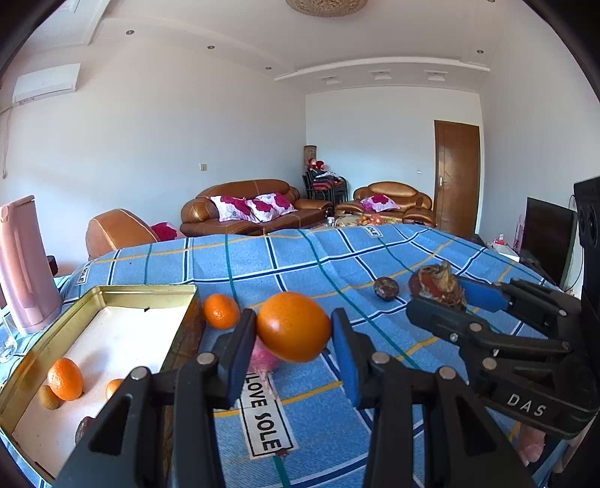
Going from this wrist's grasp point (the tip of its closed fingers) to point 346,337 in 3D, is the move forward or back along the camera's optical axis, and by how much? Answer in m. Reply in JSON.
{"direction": "back", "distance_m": 0.038}

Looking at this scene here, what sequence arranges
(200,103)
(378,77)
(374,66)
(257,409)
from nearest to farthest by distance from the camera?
1. (257,409)
2. (200,103)
3. (374,66)
4. (378,77)

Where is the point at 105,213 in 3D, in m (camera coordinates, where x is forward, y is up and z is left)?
(1.098, 0.279, 1.218)

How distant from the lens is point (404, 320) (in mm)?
274

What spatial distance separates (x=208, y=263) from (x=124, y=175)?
7.695 ft

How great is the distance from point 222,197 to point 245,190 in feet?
1.769

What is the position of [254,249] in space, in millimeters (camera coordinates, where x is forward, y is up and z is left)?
(408, 12, 71)

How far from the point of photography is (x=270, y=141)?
3.567m

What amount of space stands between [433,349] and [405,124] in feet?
14.376

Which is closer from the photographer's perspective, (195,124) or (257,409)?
(257,409)

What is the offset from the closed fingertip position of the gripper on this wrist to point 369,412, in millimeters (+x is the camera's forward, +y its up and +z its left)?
(23, -97, -64)

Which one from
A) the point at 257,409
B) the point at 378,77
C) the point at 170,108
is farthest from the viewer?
the point at 378,77

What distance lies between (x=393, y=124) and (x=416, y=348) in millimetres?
4411

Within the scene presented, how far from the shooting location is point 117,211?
1123 mm

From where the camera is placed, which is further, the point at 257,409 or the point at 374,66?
the point at 374,66

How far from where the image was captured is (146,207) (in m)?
2.135

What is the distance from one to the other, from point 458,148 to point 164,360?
4.552 meters

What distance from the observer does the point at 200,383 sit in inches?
2.49

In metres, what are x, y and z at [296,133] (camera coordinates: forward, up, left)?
(4.087, 2.442, -0.065)

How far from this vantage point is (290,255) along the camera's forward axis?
411 millimetres

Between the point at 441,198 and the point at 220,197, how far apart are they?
364.0 cm

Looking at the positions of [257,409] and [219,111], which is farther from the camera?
[219,111]

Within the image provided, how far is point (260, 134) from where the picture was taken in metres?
3.333

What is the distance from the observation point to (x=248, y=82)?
9.282 feet

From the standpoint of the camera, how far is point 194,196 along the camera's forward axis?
264.8 cm

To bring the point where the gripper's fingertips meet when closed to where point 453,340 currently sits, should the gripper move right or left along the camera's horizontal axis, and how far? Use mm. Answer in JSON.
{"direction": "right", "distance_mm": 84}

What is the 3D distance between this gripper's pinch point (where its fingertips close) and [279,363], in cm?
9.7
